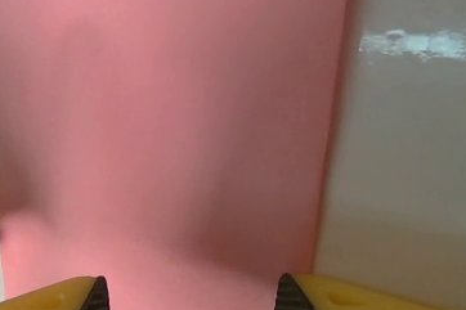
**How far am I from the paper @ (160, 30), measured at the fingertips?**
roughly 5.2 cm

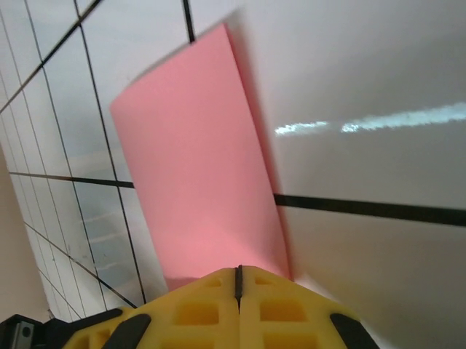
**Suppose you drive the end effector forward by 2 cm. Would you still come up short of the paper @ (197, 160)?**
yes

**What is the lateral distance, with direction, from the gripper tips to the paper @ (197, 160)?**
left by 1.7 cm

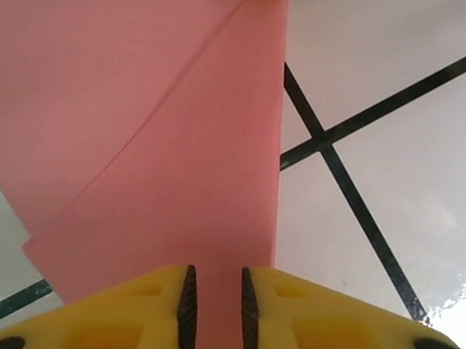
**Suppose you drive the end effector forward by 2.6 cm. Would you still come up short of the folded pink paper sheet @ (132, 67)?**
yes

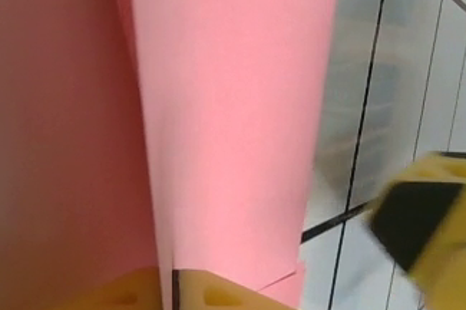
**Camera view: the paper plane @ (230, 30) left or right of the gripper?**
right

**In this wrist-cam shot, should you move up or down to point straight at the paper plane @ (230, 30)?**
up

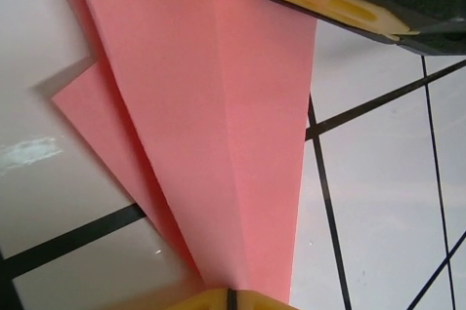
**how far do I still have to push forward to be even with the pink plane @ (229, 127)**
roughly 2.8 cm

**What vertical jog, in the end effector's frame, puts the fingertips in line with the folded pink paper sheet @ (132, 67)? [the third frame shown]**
up by 2.7 cm

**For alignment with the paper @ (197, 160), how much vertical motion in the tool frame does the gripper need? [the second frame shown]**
up by 2.5 cm

